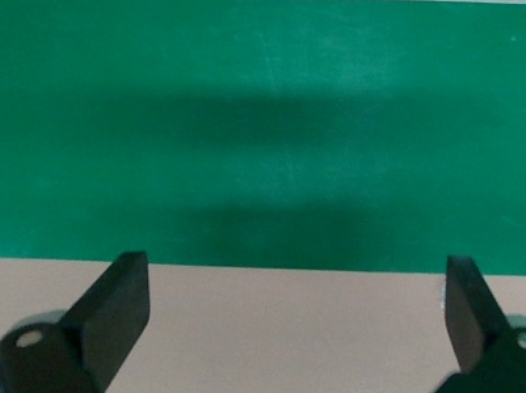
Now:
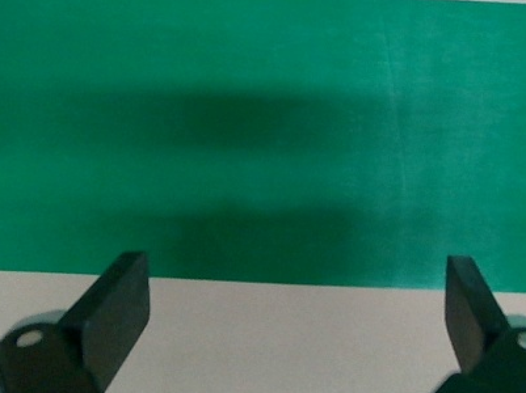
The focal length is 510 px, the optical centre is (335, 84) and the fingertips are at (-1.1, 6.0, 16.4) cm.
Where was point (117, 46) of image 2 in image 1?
[116, 52]
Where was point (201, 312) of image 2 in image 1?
[208, 295]
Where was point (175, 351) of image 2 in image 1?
[184, 332]
